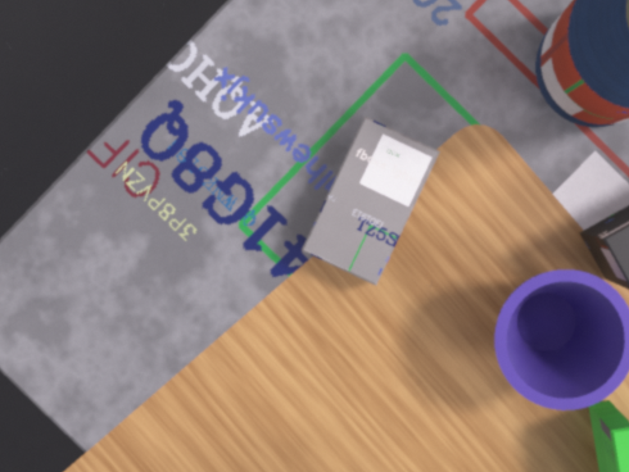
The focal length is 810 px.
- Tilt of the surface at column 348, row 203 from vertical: 90 degrees
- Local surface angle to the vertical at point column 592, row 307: 13 degrees
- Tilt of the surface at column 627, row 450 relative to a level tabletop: 0 degrees
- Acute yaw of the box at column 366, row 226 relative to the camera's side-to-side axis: 65 degrees
